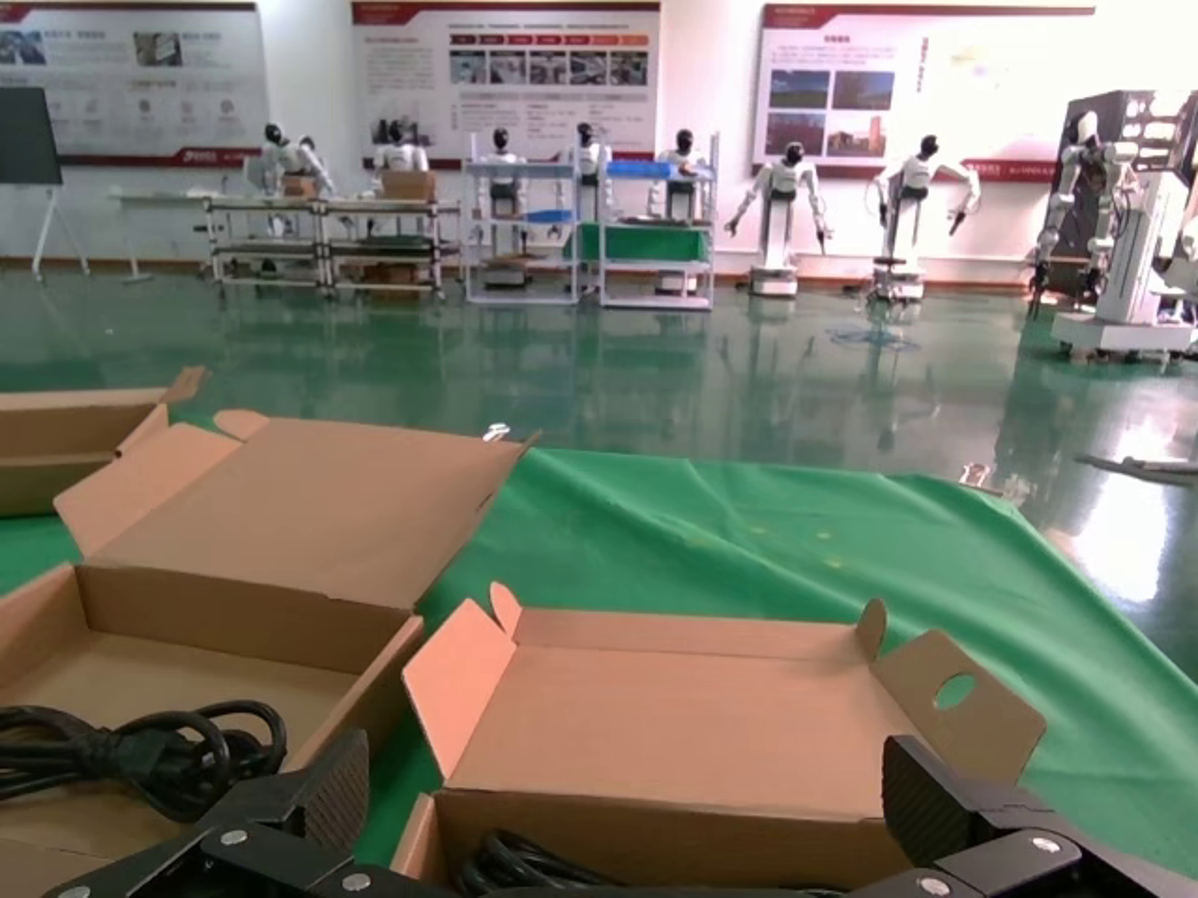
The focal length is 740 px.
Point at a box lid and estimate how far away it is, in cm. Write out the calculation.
Pixel: (350, 513)
Edges: (84, 479), (474, 527)
Span in the image = sqrt((474 - 84)^2 + (527 - 479)^2) = 393 px
Real span ≈ 28.4 cm
Distance = focal length * real span / span in the image = 740 * 28.4 / 393 = 53.5 cm
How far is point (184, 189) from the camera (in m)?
6.333
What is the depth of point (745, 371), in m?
4.283
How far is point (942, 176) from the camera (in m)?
5.650
